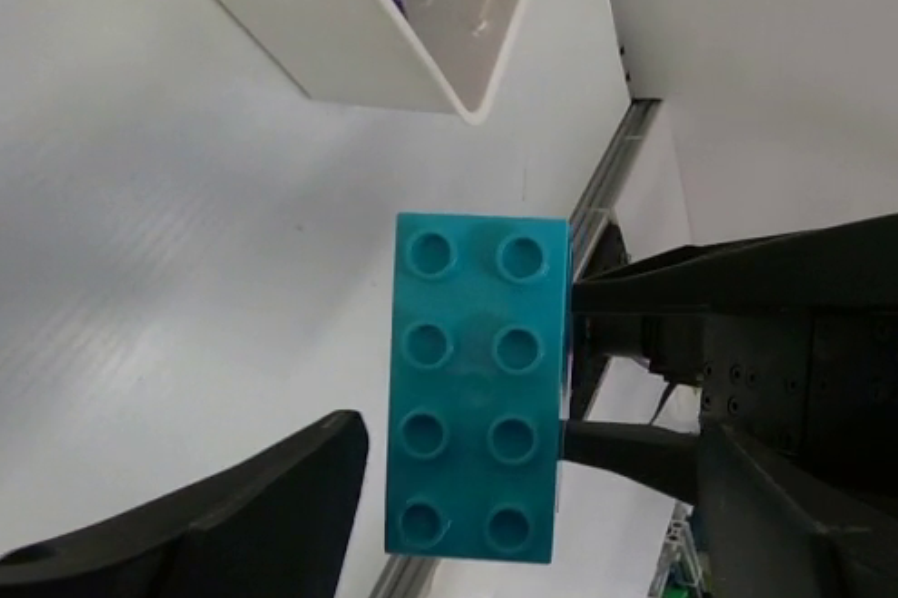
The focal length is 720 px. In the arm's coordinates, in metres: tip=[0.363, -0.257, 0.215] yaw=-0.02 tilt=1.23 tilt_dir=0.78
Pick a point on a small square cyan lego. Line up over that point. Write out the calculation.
Small square cyan lego: at (481, 281)
Where the gripper would land: (9, 360)
Error right in the picture ≈ -0.020 m (measured in the arm's xy plane; from this camera angle, the point appears right of the landing spot)
Error up in the picture ≈ 0.033 m
Picture right, in the arm's axes = (cos(yaw), sin(yaw)) = (cos(-0.02), sin(-0.02)) = (1.000, -0.020)
Picture up, in the arm's axes = (-sin(yaw), cos(yaw)) = (0.020, 1.000)
Move = error right × picture right + error up × picture up = -0.020 × (1.000, -0.020) + 0.033 × (0.020, 1.000) = (-0.019, 0.033) m
Goal = tip + move = (0.363, -0.257) + (-0.019, 0.033) = (0.344, -0.224) m
Distance to move = √((-0.019)² + 0.033²) = 0.038 m
Lined up before moving (within 0.02 m)? 0.038 ≥ 0.02, so no
